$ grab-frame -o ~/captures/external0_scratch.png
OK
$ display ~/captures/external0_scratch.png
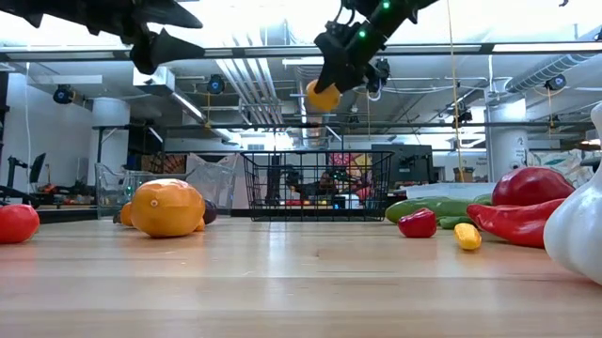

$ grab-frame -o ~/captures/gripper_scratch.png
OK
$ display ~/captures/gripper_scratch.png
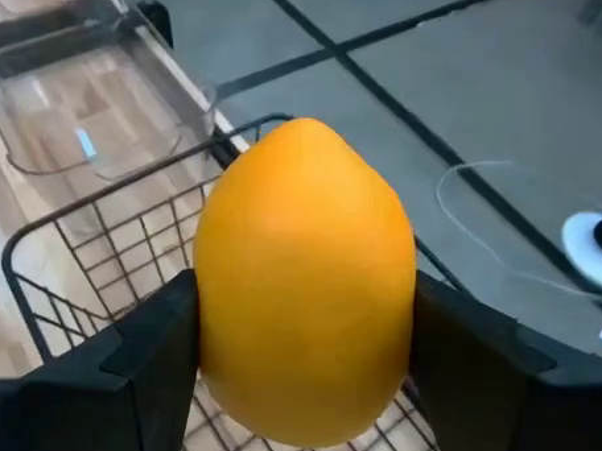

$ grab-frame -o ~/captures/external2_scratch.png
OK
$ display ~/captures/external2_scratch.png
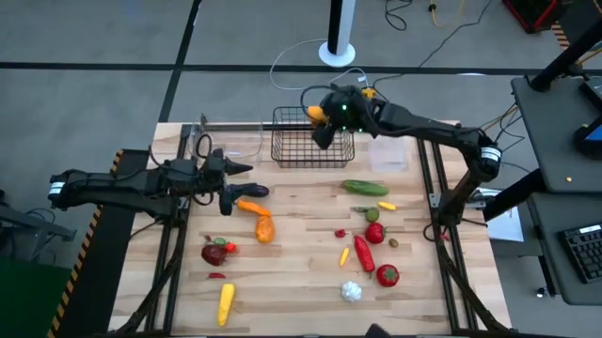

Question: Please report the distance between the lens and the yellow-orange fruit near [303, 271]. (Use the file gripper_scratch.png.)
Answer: Around 8.4 centimeters

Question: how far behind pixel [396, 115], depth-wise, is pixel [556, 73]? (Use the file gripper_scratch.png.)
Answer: Around 32.4 centimeters

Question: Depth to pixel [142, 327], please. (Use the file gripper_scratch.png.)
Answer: Around 7.2 centimeters

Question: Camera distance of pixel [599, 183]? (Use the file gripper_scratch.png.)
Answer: Around 170.4 centimeters

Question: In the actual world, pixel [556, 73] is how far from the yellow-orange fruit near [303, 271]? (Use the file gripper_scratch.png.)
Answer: Around 239.7 centimeters

